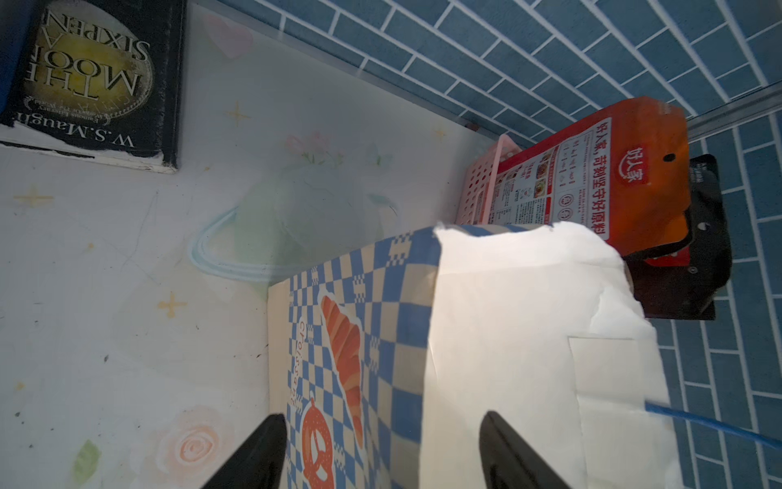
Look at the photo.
Operator: The distance from the gripper fingertips to the book at column 93, row 94 is what, in inches? Answer in JSON.
Robot: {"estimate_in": 14.2}
